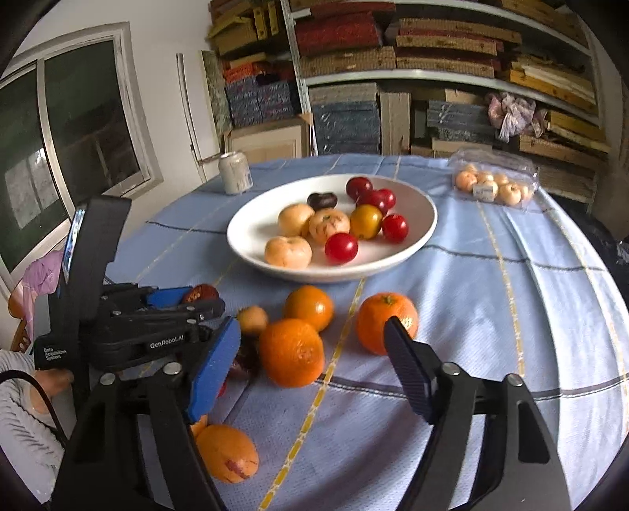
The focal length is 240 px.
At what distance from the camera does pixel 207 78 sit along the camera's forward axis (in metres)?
1.189

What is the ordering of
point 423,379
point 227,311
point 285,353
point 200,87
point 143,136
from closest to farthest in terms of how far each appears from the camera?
1. point 423,379
2. point 285,353
3. point 227,311
4. point 143,136
5. point 200,87

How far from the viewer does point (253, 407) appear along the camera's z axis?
0.470 ft

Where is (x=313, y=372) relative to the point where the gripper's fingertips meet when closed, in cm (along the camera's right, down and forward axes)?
(0.0, 3.3, 0.7)

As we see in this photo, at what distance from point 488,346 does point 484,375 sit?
2.6 cm

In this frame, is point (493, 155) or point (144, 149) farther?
point (144, 149)

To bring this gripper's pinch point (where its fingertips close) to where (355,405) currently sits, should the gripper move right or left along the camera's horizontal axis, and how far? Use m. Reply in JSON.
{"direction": "right", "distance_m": 0.028}

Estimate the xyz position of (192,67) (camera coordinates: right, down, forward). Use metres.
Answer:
(-0.772, -1.248, 1.052)

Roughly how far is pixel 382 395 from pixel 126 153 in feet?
5.182

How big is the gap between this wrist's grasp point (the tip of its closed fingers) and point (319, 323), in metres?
0.046

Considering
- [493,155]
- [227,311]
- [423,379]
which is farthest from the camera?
[493,155]

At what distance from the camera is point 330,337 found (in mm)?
184

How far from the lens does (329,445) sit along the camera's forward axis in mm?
116

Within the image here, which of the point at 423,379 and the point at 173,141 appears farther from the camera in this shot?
the point at 173,141

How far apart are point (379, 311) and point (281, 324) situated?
0.065 meters

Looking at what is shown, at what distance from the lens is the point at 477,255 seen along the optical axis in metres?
0.226

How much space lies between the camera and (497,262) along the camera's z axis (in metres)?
0.211

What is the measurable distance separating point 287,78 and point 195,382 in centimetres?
167.5

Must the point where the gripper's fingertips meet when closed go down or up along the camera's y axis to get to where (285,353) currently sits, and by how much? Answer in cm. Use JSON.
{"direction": "down", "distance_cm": 2.0}

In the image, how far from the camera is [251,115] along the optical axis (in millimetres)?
1414

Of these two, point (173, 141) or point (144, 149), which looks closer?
point (144, 149)

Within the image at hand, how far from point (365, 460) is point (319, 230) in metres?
0.211

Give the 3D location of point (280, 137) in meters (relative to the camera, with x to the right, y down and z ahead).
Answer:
(-0.176, -0.712, 1.288)

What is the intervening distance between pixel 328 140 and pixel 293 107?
32.2cm

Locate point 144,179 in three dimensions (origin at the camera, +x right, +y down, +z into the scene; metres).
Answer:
(-1.007, -0.480, 1.157)

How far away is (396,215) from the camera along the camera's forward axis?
0.243m

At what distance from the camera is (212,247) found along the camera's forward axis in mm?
327
